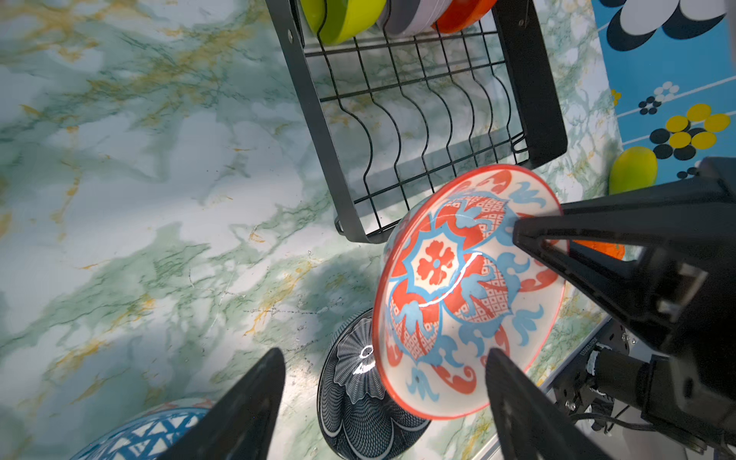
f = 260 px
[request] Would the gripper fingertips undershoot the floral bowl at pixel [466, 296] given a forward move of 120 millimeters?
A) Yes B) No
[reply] B) No
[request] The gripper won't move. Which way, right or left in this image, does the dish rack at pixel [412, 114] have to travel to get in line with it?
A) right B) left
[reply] B) left
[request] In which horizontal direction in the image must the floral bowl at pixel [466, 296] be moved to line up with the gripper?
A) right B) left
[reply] B) left
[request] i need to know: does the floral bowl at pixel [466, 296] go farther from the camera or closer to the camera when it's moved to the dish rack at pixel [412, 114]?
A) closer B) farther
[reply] B) farther
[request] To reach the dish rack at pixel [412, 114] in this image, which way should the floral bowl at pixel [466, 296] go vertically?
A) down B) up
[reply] B) up
